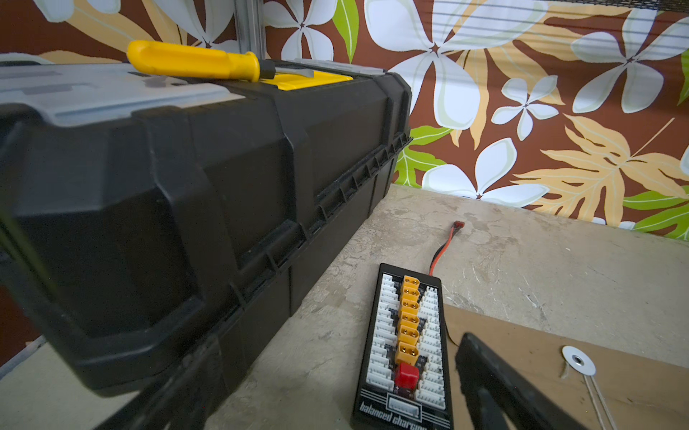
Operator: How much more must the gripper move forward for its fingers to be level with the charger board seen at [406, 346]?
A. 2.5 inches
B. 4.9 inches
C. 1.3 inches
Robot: A. 2.5 inches
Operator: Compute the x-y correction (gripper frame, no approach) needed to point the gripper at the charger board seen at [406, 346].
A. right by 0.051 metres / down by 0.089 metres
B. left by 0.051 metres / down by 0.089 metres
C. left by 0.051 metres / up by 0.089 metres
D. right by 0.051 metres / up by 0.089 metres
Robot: A. right by 0.051 metres / down by 0.089 metres
